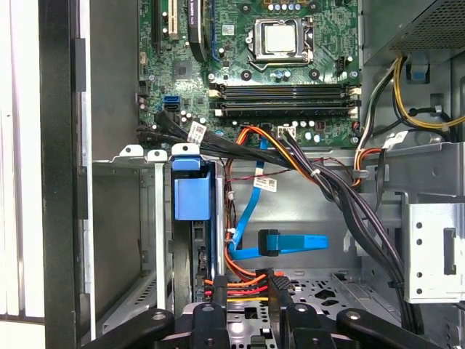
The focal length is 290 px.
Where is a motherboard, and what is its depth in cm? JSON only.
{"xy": [228, 65], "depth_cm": 31.9}
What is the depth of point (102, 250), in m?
0.226
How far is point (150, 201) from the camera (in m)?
0.335
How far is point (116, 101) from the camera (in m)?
0.264
